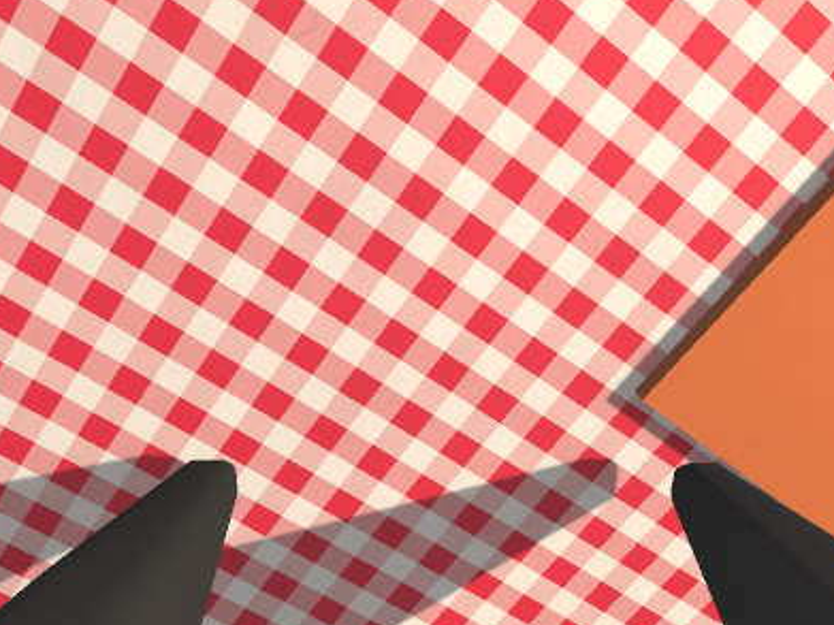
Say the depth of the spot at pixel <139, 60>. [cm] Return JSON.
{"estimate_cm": 8.7}
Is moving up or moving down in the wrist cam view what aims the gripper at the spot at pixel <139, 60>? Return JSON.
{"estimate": "up"}
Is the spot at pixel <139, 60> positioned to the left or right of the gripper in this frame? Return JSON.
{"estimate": "left"}
